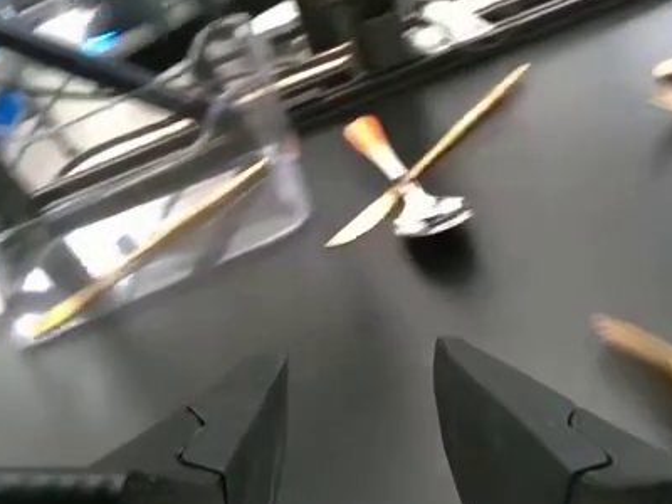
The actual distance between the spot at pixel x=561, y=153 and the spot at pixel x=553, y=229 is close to 72 mm.
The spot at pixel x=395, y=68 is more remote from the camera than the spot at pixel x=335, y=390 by 214 mm.
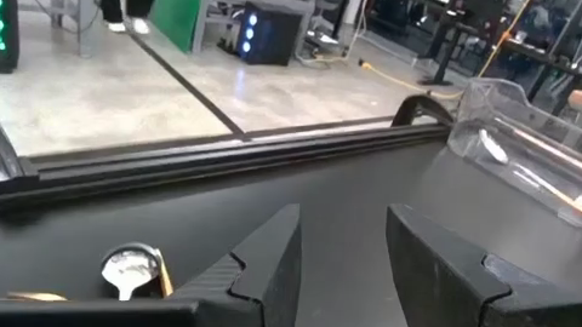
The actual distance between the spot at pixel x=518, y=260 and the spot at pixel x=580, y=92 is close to 1614 mm.
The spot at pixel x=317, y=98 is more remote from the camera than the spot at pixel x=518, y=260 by 2716 mm.
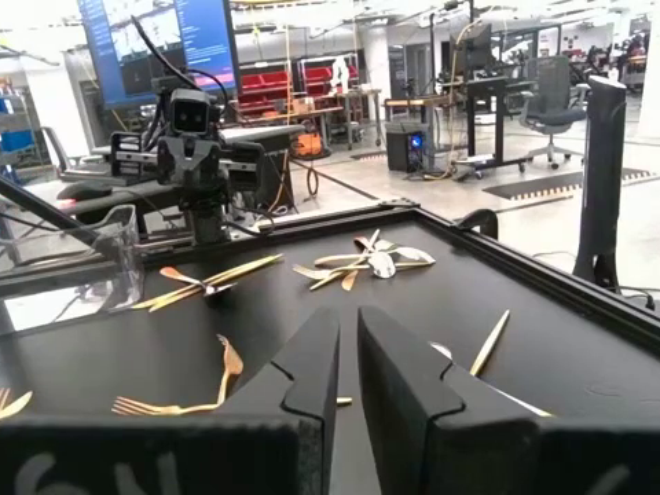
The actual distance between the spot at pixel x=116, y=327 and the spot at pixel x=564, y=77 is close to 4804 mm.
